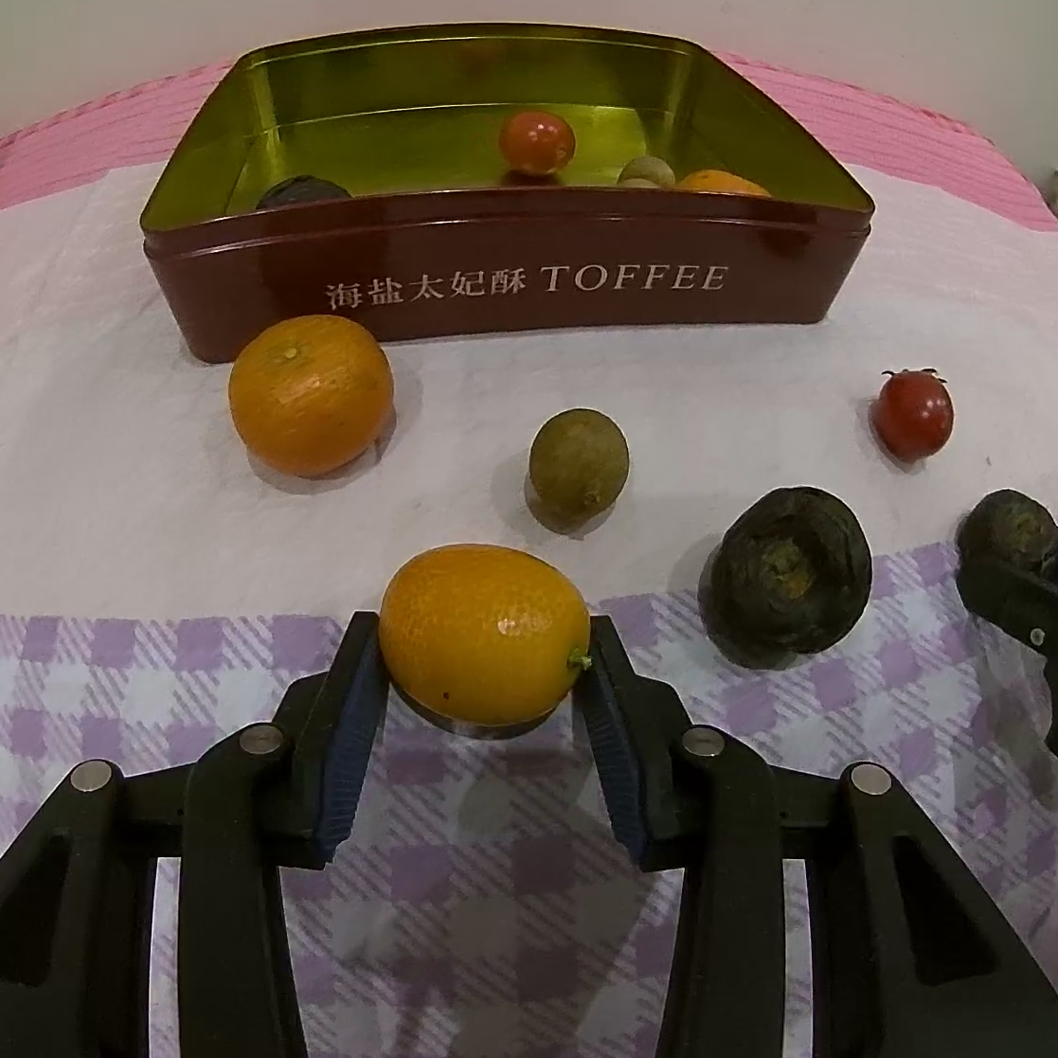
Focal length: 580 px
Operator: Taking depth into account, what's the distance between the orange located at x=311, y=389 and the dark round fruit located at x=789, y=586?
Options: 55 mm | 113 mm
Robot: 113 mm
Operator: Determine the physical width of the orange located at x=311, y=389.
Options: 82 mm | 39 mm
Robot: 39 mm
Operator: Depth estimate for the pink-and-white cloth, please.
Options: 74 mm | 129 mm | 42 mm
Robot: 129 mm
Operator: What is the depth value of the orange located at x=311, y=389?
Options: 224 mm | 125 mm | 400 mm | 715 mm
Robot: 125 mm
